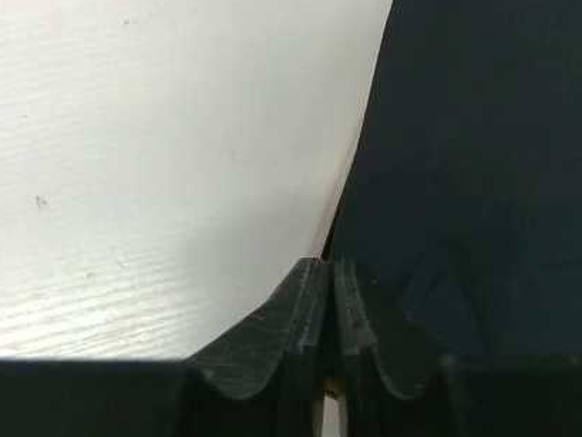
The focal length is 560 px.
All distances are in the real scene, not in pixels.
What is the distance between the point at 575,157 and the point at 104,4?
203 millimetres

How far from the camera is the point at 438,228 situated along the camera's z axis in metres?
0.202

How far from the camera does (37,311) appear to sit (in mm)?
217

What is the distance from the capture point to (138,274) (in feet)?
0.731

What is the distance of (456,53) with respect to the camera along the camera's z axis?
0.218 metres

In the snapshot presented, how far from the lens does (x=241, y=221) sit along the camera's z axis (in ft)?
0.754

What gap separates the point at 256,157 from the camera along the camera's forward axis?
0.234 m

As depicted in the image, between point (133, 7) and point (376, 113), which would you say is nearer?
point (376, 113)

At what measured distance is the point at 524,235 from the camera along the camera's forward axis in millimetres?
203

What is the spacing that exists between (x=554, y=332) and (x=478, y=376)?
19.1cm

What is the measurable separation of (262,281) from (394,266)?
57mm

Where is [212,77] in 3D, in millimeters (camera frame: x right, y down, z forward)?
(-33, -60, 237)

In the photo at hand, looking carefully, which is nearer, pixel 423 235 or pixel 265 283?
pixel 423 235

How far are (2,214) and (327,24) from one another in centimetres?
15.4

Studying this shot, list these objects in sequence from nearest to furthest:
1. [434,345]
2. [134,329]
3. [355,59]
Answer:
[434,345]
[134,329]
[355,59]

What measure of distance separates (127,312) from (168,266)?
0.023 meters

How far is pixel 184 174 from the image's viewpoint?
230 mm

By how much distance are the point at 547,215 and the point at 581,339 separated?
0.047 m

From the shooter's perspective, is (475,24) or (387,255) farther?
(475,24)

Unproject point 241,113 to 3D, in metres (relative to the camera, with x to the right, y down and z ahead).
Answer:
(-0.021, -0.044, 0.236)

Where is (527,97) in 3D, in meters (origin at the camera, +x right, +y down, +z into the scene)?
(0.094, -0.048, 0.215)

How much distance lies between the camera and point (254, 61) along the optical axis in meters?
0.240

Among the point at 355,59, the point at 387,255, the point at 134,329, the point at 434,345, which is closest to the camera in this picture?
the point at 434,345
